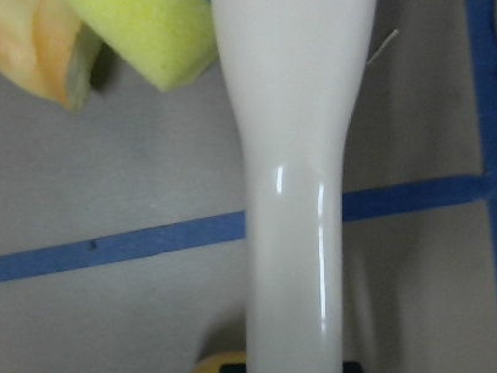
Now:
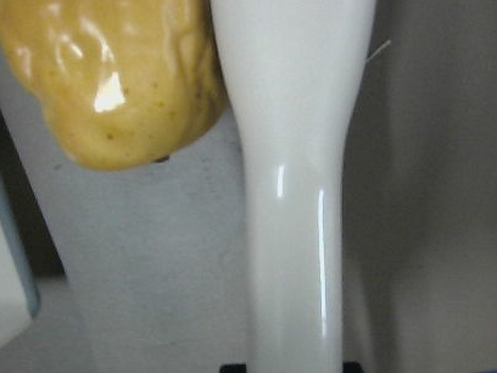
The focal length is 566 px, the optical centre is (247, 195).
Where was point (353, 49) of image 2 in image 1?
moved
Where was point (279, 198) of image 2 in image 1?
moved
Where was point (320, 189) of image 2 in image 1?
moved
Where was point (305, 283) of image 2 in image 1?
moved
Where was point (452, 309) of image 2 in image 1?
out of view
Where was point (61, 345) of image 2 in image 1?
out of view
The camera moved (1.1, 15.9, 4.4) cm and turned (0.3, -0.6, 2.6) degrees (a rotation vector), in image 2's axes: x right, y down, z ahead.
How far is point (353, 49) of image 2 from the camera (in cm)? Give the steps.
Match in image 1: it moved, so can't triangulate
Depth ≈ 12.1 cm
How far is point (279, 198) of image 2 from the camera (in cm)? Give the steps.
Match in image 1: it moved, so can't triangulate
Depth ≈ 12.3 cm
